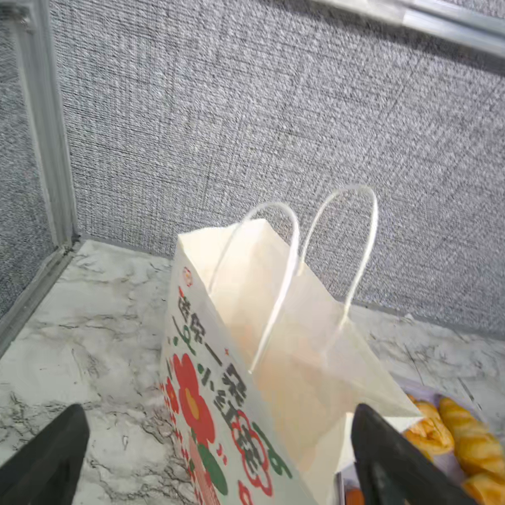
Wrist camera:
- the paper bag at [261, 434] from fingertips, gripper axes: right by 3 centimetres, down by 9 centimetres and forward by 5 centimetres
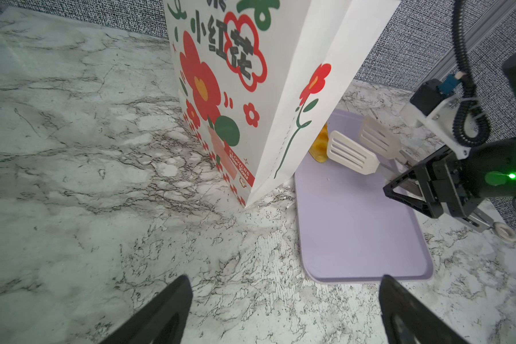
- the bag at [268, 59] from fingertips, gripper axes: left by 1 centimetre, up by 10 centimetres and forward by 10 centimetres
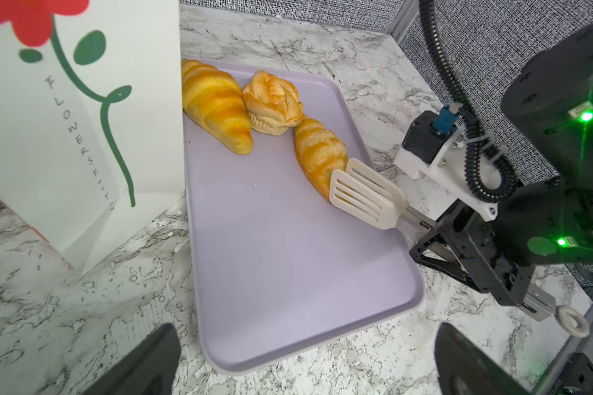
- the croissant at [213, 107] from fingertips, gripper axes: left by 10 centimetres, up by 3 centimetres and forward by 26 centimetres
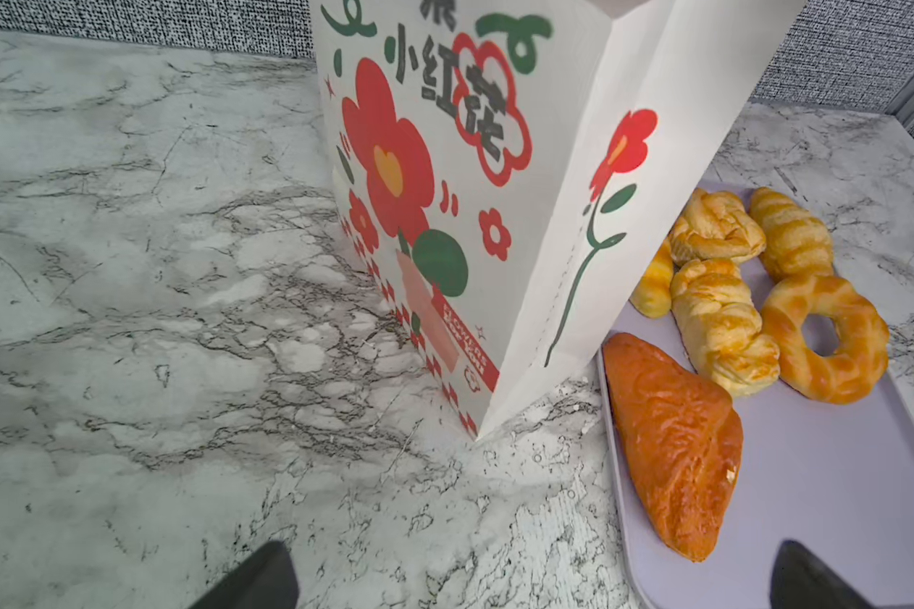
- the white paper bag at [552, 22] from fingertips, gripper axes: right by 1 centimetre, up by 9 centimetres and forward by 9 centimetres
